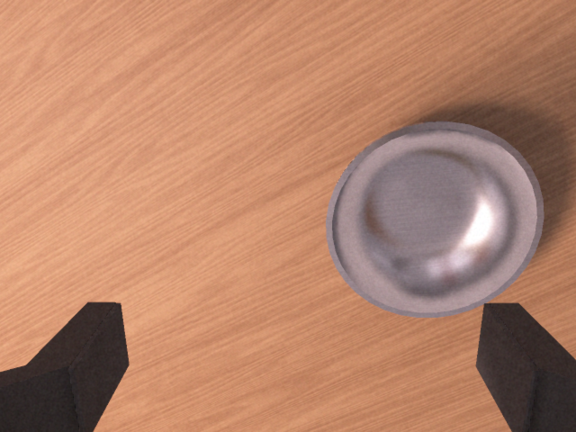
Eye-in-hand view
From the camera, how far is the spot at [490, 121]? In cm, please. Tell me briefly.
Approximately 24.0 cm.
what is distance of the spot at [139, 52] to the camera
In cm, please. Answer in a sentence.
It's 24.3 cm away.
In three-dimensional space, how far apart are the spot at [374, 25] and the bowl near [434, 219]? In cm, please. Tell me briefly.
Around 10.2 cm, point to point.
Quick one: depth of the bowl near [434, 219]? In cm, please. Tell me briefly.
Approximately 25.7 cm.
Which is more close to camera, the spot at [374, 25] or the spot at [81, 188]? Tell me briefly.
Looks like the spot at [374, 25].
